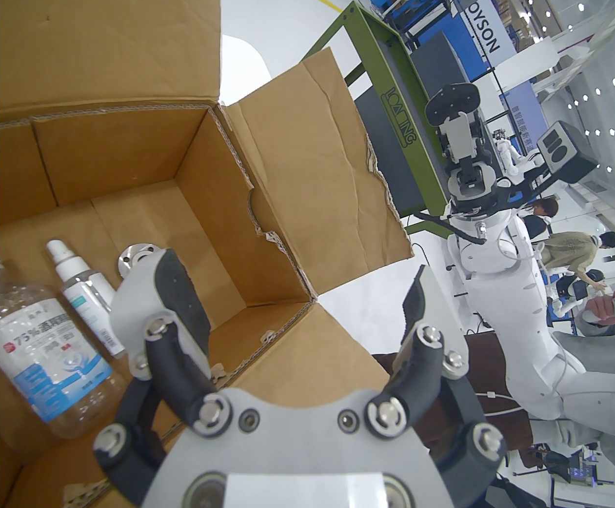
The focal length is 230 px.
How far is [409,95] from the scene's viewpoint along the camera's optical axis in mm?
810

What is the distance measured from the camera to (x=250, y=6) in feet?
5.21

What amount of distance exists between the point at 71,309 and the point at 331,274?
0.951 feet

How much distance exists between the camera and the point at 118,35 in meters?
0.16

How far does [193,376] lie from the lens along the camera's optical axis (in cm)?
6.6

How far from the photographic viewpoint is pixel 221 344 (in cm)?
27.0

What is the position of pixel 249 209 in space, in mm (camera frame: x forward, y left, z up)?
(265, 66, 51)

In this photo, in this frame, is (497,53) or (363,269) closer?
(363,269)

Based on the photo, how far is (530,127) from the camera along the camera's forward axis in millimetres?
3590

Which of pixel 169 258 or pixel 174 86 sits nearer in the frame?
pixel 169 258

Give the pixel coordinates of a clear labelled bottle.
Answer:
(47,358)

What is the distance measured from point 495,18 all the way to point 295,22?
3.36 meters

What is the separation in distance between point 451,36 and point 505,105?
4.619 ft

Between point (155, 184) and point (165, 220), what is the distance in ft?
0.18

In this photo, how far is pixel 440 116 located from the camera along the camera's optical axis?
0.876 feet

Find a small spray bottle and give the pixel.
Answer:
[80,294]

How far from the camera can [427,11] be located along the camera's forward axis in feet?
10.29

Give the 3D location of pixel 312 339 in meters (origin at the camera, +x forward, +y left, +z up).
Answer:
(0.225, -0.005, -0.083)

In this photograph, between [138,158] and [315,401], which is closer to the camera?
[315,401]
